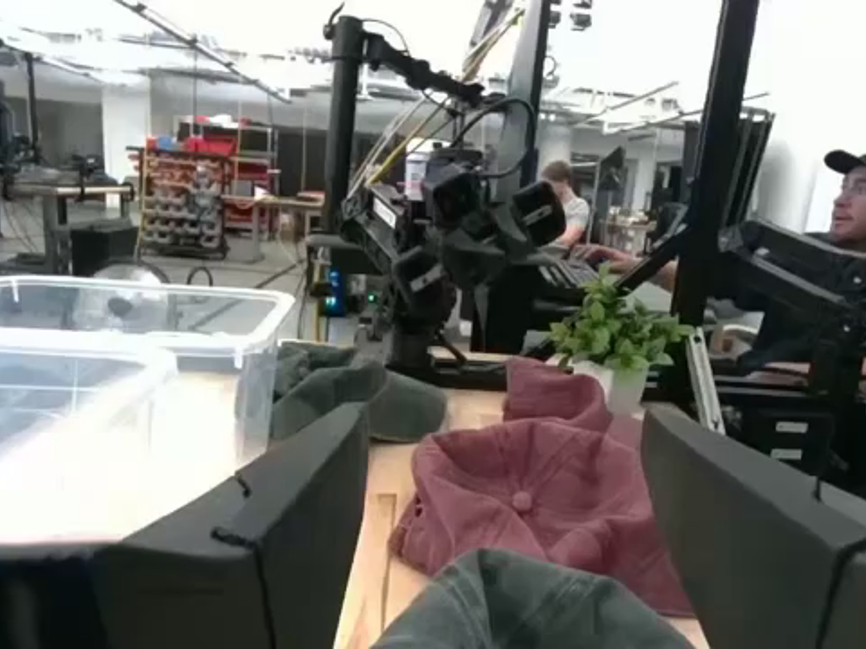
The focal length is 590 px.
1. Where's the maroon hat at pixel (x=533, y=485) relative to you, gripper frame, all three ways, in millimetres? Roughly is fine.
Right 50 mm, down 232 mm and forward 315 mm
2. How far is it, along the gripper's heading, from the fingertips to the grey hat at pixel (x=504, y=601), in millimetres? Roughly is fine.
Roughly 133 mm
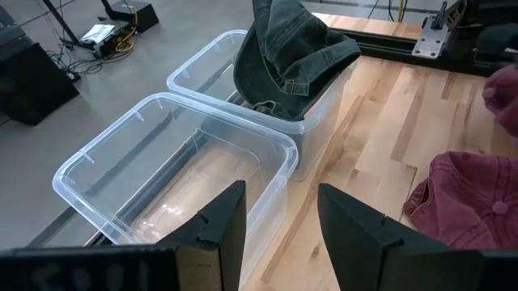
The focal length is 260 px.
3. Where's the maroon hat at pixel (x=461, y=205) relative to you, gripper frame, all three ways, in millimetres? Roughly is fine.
Right 236 mm, down 120 mm and forward 180 mm
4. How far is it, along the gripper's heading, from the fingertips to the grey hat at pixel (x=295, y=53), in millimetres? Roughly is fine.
Roughly 288 mm
